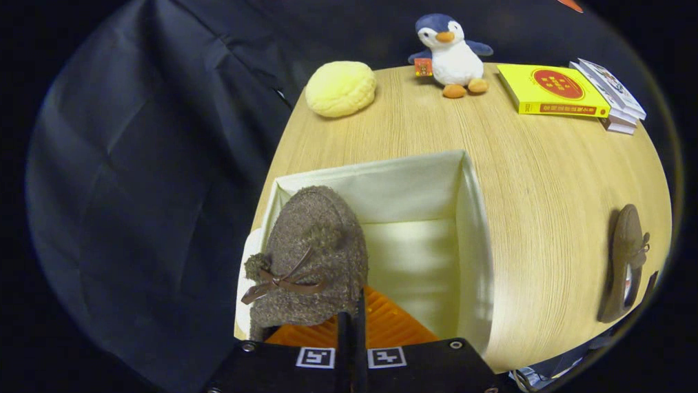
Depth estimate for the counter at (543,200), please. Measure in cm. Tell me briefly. It's roughly 26.7 cm from the lens.
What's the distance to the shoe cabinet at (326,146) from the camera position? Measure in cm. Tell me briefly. This photo doesn't show any shoe cabinet.
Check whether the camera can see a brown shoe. Yep
